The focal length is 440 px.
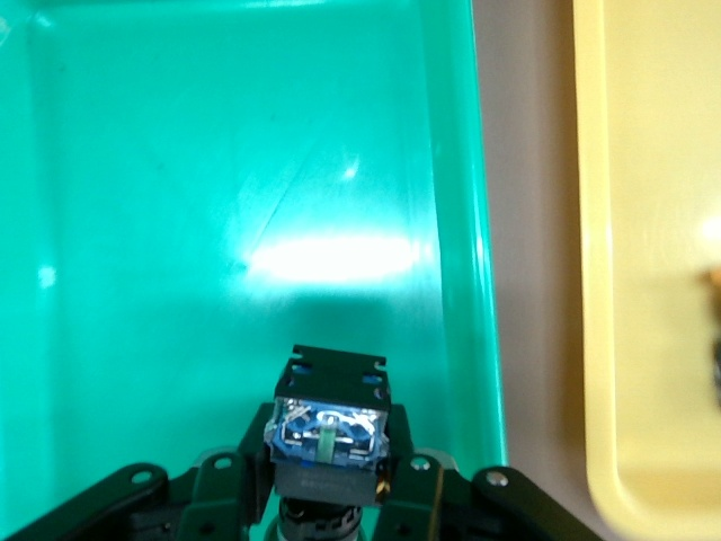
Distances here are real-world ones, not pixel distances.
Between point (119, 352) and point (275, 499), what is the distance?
0.373 feet

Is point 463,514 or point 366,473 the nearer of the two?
point 463,514

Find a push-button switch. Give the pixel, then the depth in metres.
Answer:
(328, 443), 0.124 metres

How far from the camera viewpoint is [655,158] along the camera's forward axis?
23.7cm

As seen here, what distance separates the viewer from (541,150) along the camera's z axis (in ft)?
0.779

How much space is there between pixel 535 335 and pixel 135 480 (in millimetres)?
198

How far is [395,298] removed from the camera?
0.768 feet

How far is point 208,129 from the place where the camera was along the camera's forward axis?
23.5 cm

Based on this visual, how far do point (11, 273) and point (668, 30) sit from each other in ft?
1.219

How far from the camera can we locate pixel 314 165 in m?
0.236

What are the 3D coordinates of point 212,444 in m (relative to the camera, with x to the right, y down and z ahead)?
(-0.080, 0.092, 0.231)

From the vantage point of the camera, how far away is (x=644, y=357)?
23.5 centimetres

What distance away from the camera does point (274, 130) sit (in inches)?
9.28

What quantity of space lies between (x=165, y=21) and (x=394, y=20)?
0.125 m

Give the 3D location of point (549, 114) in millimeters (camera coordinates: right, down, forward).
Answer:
(102, -87, 238)

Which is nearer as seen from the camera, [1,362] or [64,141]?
[1,362]

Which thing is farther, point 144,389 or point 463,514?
point 144,389

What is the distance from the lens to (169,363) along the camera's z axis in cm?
23.2
